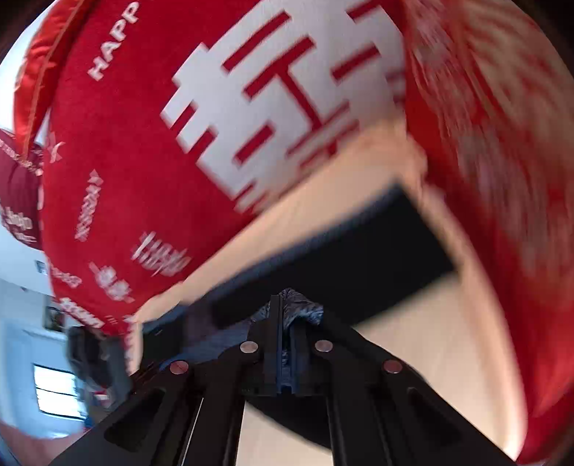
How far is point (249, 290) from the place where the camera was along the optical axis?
35.7 centimetres

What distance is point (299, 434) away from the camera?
0.204 meters

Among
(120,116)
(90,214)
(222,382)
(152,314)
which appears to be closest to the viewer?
(222,382)

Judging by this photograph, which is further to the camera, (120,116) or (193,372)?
(120,116)

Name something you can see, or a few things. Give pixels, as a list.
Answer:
- pale wall [17, 318]
- bright window [56, 395]

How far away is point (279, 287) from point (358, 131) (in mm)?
255

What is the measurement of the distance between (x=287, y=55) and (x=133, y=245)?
0.494 m

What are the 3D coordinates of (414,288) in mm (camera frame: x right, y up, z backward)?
(132, -56, -202)

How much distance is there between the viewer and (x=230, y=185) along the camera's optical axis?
1.108ft

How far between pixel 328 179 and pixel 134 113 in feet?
1.058

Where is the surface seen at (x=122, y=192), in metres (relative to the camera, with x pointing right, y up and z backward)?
(-0.317, 0.084, -0.349)

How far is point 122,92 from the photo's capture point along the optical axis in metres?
0.221

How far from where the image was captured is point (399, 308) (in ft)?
0.671

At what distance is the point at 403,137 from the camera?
0.271 m

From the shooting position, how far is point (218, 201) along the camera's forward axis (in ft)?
1.173

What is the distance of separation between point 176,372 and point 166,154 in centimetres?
32.9

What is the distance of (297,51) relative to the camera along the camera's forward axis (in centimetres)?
20.6

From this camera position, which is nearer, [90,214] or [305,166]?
[305,166]
